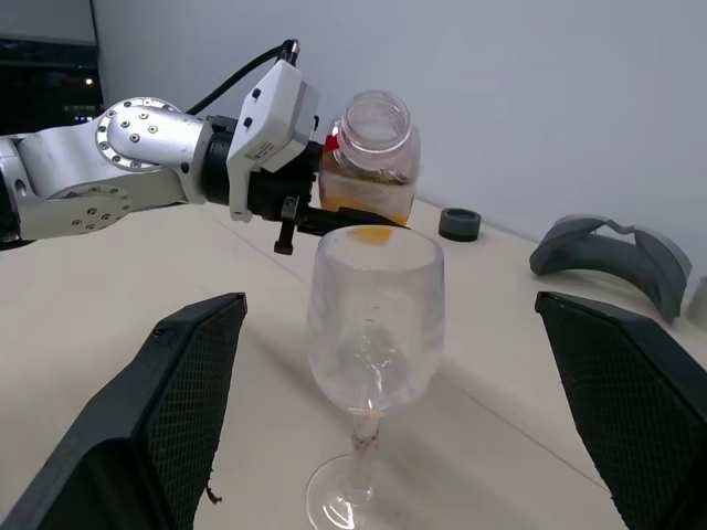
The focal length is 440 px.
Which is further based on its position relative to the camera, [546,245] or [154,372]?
[546,245]

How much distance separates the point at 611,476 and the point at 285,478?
0.24 metres

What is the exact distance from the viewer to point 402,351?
8.24 inches

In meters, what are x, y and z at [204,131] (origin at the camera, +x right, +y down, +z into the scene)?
(-0.088, -0.081, 0.268)

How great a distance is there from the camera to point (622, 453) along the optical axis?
0.07m

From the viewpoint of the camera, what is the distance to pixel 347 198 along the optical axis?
0.27m

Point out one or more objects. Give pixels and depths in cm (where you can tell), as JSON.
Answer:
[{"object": "clear glass", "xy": [373, 304]}, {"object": "bottle", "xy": [373, 150], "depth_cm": 24.2}]

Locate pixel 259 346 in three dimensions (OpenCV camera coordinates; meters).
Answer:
(-0.080, 0.075, 0.395)

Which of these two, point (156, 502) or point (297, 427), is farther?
point (297, 427)

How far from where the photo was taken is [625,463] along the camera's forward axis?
7.2 cm

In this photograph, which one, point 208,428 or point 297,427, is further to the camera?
point 297,427

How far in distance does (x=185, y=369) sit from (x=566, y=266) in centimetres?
53.6

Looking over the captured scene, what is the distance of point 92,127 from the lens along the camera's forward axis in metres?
0.26

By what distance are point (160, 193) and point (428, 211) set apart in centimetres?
53.0

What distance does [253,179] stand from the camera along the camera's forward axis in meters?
0.26

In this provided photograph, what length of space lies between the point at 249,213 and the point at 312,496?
0.18 m

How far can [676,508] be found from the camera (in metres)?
0.06

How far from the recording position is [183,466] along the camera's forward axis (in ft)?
0.22
